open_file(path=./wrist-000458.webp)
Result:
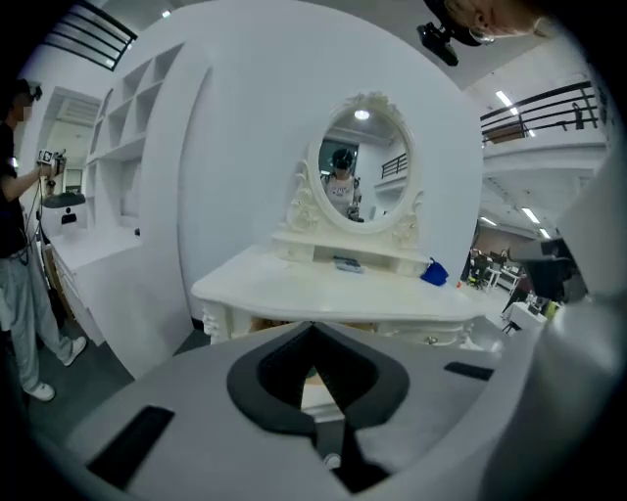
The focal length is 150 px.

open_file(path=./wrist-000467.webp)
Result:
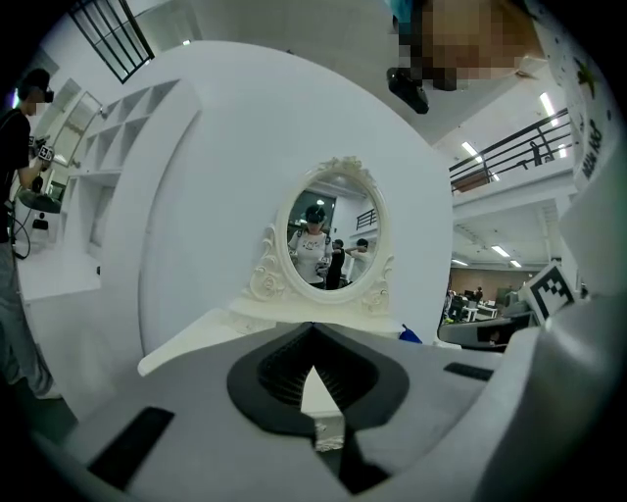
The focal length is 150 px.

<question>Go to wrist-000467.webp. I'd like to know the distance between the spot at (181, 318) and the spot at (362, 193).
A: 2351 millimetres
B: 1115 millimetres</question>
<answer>B</answer>
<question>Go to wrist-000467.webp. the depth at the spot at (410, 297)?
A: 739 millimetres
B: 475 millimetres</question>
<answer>A</answer>
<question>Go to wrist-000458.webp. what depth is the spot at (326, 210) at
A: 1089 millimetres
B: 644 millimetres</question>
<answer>B</answer>
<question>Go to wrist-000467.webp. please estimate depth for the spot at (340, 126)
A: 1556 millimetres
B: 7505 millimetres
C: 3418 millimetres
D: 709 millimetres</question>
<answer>D</answer>
